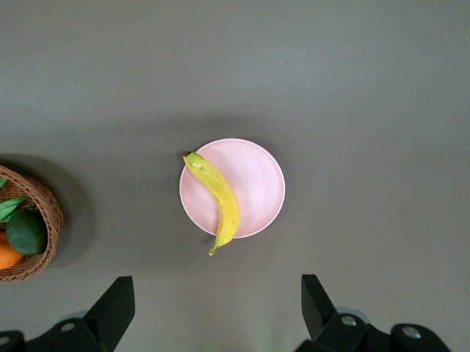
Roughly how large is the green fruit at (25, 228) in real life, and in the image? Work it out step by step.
True size ~ 8.3 cm
Opposite edges: (22, 210), (30, 254)
Size in the image = sqrt((30 - 22)**2 + (254 - 210)**2) = 45 px
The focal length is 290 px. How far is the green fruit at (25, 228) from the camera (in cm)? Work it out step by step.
Distance = focal length * true size / size in the image = 290 * 8.3 / 45 = 53.5 cm
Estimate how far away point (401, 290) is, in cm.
61.1
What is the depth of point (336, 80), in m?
0.49
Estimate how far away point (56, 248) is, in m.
0.60
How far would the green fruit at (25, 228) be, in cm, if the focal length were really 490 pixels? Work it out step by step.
Distance = focal length * true size / size in the image = 490 * 8.3 / 45 = 90.4 cm
